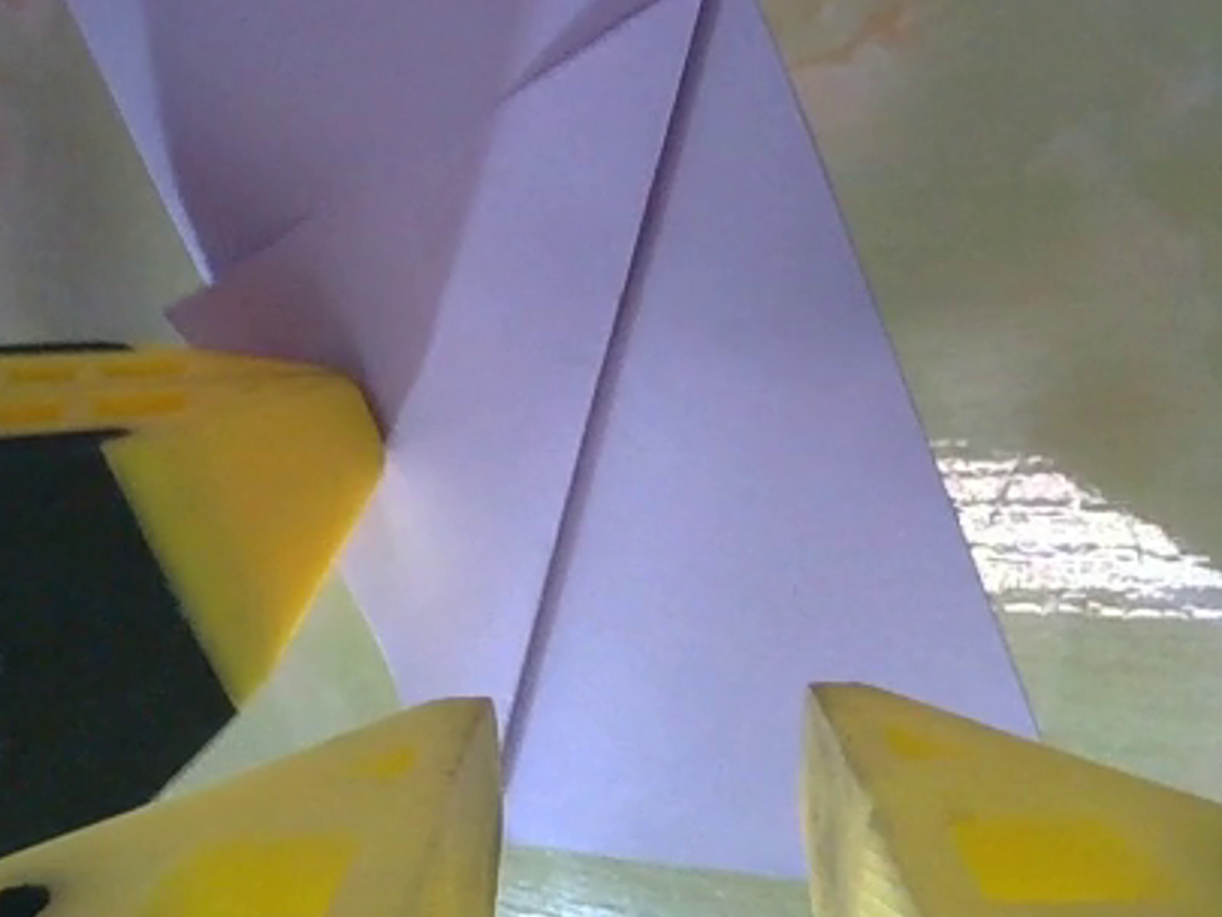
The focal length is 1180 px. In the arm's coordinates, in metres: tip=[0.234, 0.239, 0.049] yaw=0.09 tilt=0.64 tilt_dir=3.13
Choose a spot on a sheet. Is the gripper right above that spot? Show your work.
Sheet: at (650, 469)
Where the gripper would land: (862, 526)
Error right in the picture ≈ -0.026 m
Error up in the picture ≈ -0.002 m
Picture right, in the arm's axes = (cos(yaw), sin(yaw)) = (cos(0.09), sin(0.09)) = (0.996, 0.090)
Picture up, in the arm's axes = (-sin(yaw), cos(yaw)) = (-0.090, 0.996)
Move = error right × picture right + error up × picture up = -0.026 × (0.996, 0.090) + (-0.002) × (-0.090, 0.996) = (-0.026, -0.004) m
Goal = tip + move = (0.234, 0.239) + (-0.026, -0.004) = (0.208, 0.235) m
Distance to move = √((-0.026)² + (-0.004)²) = 0.026 m
Lined up (within 0.02 m)? 0.026 ≥ 0.02, so no
